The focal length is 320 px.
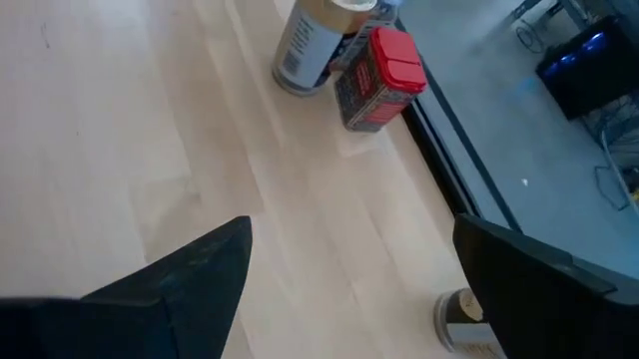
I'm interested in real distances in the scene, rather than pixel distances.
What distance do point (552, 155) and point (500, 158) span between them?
505 millimetres

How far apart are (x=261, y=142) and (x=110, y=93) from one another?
12.6 centimetres

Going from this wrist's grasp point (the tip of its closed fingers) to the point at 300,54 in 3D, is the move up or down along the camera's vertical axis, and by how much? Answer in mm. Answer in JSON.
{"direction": "up", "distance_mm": 128}

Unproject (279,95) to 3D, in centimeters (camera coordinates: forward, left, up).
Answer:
(32.4, 4.0, 8.4)

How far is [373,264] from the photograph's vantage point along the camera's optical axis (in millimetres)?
294

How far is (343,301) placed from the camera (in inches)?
10.63

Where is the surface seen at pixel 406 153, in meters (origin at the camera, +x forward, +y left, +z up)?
(0.362, -0.097, 0.030)

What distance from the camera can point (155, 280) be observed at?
0.066 metres

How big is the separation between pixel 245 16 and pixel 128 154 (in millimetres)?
195

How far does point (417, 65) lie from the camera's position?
0.295 meters

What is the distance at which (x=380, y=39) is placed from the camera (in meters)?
0.288

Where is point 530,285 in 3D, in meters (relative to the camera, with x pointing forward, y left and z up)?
(0.073, -0.048, -0.024)

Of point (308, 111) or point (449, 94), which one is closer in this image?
point (308, 111)

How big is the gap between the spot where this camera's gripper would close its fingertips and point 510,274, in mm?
47

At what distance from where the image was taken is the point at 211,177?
267 mm

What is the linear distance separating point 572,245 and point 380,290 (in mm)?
2049

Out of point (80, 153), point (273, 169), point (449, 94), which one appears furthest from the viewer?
point (449, 94)

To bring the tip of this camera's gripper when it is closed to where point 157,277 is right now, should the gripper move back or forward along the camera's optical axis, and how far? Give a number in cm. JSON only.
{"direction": "back", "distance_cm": 4.2}

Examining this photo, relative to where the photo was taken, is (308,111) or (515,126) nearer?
(308,111)

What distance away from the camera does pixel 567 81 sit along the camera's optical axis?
2255 millimetres

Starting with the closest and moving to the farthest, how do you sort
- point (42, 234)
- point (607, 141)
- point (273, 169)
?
1. point (42, 234)
2. point (273, 169)
3. point (607, 141)

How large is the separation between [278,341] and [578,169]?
2.554m

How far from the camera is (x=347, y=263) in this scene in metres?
0.284

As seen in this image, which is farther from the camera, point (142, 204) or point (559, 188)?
point (559, 188)

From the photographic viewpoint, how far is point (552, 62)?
2296mm

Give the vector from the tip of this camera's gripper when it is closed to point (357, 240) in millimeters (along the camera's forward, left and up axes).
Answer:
(188, -25, -37)

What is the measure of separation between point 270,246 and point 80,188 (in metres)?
0.142
